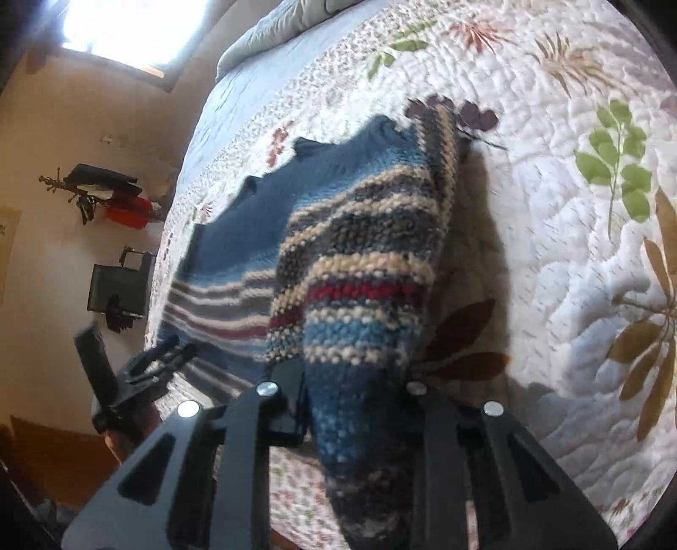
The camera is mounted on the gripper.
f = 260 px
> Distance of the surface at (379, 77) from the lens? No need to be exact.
23 cm
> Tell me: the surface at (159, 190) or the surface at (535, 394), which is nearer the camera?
the surface at (535, 394)
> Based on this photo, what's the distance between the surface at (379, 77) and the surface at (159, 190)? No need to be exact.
271 cm
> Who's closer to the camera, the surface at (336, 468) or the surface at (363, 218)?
the surface at (336, 468)
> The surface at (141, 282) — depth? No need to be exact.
167 cm
